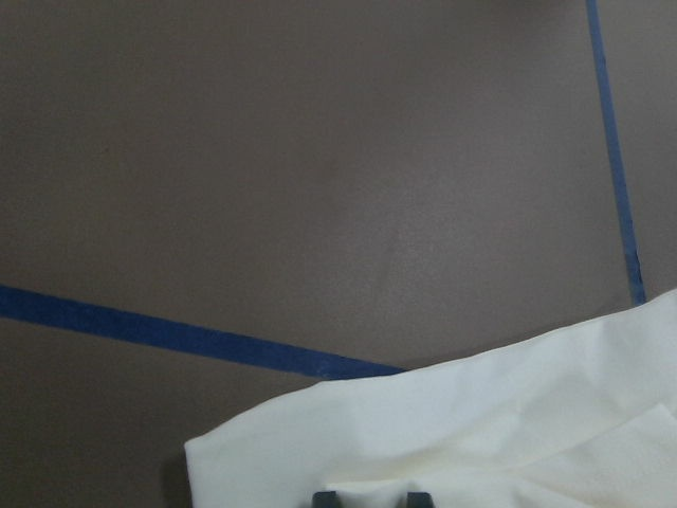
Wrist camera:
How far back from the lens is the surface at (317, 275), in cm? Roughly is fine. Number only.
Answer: 20
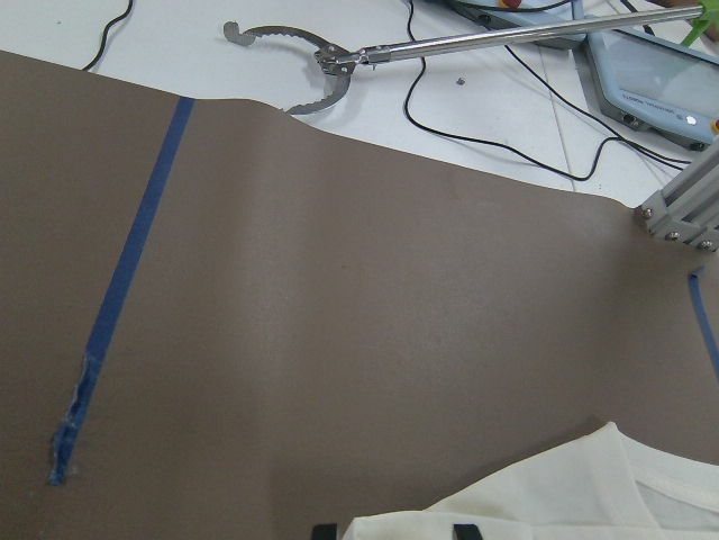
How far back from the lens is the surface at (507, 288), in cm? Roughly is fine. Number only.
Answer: 35
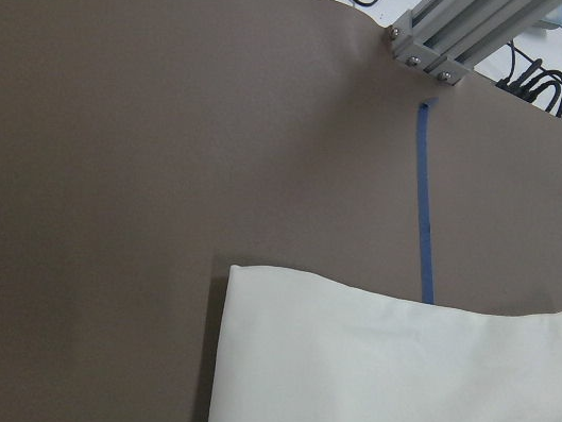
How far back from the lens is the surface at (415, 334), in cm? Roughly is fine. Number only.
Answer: 31
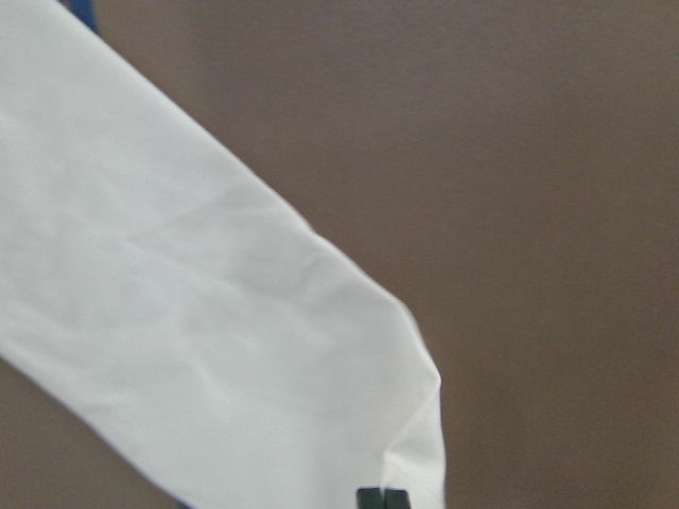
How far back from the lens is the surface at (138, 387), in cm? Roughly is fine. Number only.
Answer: 20
